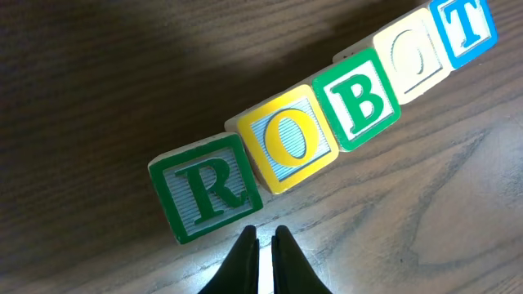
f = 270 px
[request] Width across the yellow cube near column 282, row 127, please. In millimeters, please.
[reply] The breadth of the yellow cube near column 282, row 127 is about 30 mm.
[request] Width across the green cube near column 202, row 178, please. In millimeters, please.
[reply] The breadth of the green cube near column 202, row 178 is about 29 mm.
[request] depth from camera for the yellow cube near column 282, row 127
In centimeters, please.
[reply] Measured from the camera, the yellow cube near column 282, row 127 is 9.0 cm away.
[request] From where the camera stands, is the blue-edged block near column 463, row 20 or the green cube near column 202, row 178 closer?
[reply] Measured from the camera, the closer of the blue-edged block near column 463, row 20 and the green cube near column 202, row 178 is the green cube.
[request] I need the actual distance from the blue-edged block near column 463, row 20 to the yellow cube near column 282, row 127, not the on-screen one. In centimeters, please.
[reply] Straight-line distance, the blue-edged block near column 463, row 20 to the yellow cube near column 282, row 127: 9.1 cm.
